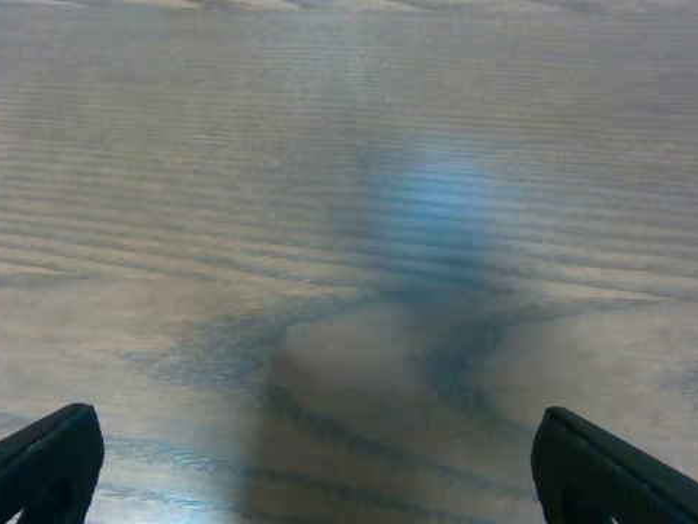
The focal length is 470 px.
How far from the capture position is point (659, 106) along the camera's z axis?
259 millimetres

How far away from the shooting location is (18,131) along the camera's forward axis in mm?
241

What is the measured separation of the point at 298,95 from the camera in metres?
0.256

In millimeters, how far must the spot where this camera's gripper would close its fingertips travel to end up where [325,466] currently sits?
97

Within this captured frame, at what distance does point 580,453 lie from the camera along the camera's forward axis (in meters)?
0.081

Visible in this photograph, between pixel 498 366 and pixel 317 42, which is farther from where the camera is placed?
pixel 317 42

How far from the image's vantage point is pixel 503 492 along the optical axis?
18.0 cm

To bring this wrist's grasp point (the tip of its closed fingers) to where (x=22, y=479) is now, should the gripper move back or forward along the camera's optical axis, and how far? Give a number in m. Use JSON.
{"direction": "back", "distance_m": 0.026}

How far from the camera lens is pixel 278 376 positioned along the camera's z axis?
19.4cm

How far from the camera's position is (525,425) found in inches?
7.46

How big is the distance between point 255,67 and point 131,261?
0.427 feet

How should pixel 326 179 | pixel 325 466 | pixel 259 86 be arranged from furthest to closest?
pixel 259 86 → pixel 326 179 → pixel 325 466

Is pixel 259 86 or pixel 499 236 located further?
pixel 259 86

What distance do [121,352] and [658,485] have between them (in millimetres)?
190

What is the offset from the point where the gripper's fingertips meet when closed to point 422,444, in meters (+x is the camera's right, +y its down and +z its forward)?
(0.036, 0.037, 0.090)

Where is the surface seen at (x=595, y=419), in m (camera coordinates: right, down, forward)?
(0.096, 0.062, 0.192)

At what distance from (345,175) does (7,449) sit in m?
0.188

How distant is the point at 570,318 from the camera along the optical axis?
8.22 inches

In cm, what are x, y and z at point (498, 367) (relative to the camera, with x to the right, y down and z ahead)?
(6.1, 4.3, 19.9)

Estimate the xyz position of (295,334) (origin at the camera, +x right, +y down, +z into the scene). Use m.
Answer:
(-0.023, 0.031, 0.201)

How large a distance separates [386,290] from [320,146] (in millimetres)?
84

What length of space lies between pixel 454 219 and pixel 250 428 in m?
0.130

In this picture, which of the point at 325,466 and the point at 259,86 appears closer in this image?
the point at 325,466

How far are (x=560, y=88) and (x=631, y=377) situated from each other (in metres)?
0.154

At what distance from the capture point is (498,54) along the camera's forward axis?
10.70 inches

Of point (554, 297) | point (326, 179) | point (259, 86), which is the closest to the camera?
point (554, 297)

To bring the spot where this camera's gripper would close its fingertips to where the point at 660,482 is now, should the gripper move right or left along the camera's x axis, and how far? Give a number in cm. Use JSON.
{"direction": "right", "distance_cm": 5.0}
